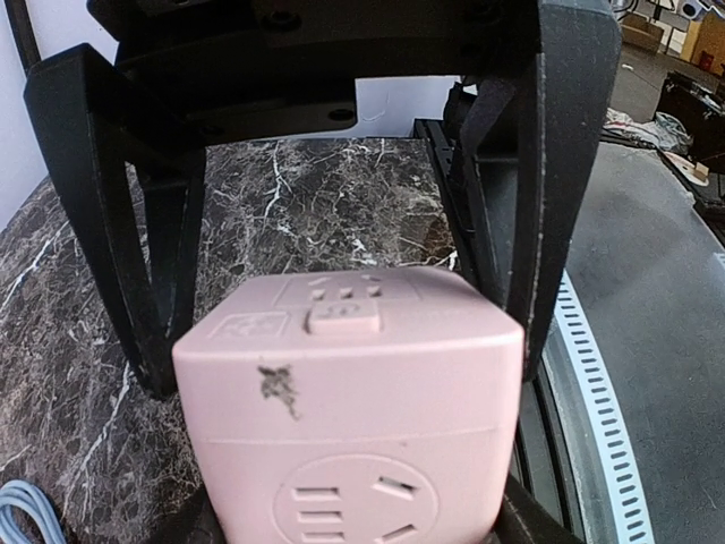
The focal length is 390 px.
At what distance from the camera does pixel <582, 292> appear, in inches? 15.0 in from the camera.
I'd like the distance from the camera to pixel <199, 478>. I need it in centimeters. 8.3 cm, roughly.
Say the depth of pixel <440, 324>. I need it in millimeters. Approximately 62 mm.
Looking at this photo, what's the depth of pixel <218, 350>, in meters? About 0.057 m from the camera.
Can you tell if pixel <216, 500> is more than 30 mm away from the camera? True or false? true
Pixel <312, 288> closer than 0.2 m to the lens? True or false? true
